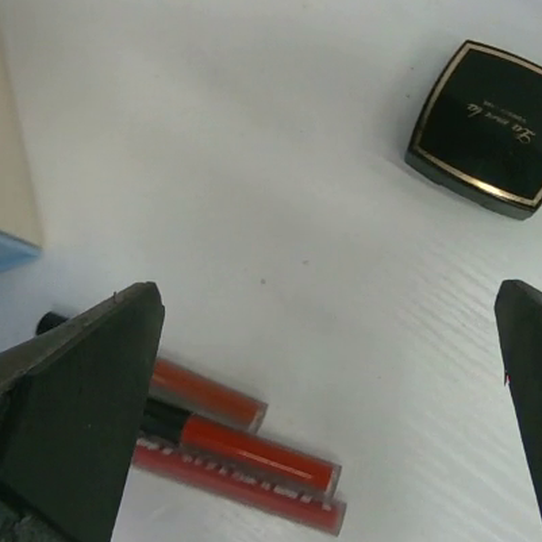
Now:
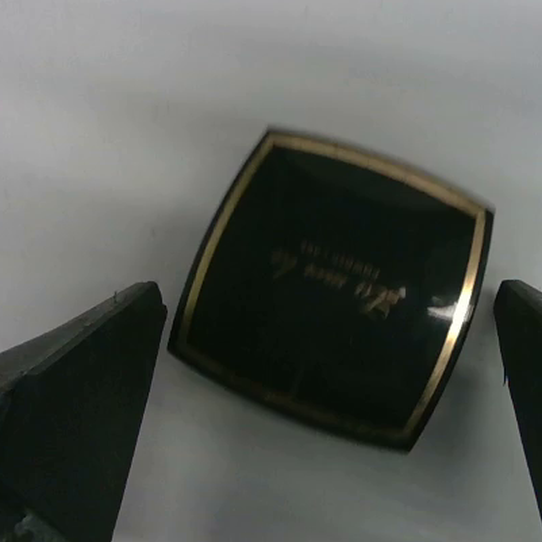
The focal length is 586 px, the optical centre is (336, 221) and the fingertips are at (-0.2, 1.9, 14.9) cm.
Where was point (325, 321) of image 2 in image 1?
[494, 138]
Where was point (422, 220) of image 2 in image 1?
out of view
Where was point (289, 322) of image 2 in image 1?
[474, 135]
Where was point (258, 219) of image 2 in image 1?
[466, 83]
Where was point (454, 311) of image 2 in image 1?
out of view
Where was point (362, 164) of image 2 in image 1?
[520, 63]
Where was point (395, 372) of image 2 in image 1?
[530, 171]
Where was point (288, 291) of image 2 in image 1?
[476, 124]
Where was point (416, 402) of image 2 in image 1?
[541, 187]
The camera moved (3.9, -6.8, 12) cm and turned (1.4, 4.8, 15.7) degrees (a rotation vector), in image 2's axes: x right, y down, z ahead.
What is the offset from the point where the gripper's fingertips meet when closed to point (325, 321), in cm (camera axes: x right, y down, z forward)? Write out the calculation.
Same point in image 1: (494, 138)
Lens distortion: small
Without the rotation = (494, 138) rotated by (-1.4, -4.8, -15.7) degrees = (417, 121)
Parallax in y = 121 - 321 = -200 px
Pixels from centre = 121 - 221 = -100 px
Depth = (focal length · move down - pixels from centre · move ahead) / parallax = (586 · (-6.8) - (-100) · 12) / (-200) = (-3984.8 - (-1200)) / (-200) = -2784.8 / (-200) = 13.9 cm
Right of the camera = (x - centre x) · depth / focal length = (325 - 336) · 13.9 / 586 = -0.3 cm
Down from the camera = (y - centre y) · depth / focal length = (321 - 221) · 13.9 / 586 = 2.4 cm
From the fingertips = (right, down, depth) - fingertips = (-0.3, 2.4, 13.9) - (-0.2, 1.9, 14.9) = (-0.1, 0.5, -1.0) cm
Between the fingers? yes
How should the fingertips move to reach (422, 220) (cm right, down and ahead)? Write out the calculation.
Same point in image 1: out of view, so can't triangulate
Depth ≈ 14.1 cm
Right of the camera = (x - centre x) · depth / focal length = (422 - 336) · 14.1 / 586 = 2.1 cm
Down from the camera = (y - centre y) · depth / focal length = (220 - 221) · 14.1 / 586 = 0.0 cm
From the fingertips = (right, down, depth) - fingertips = (2.1, 0.0, 14.1) - (-0.2, 1.9, 14.9) = (2.3, -1.9, -0.8) cm
Between the fingers? no
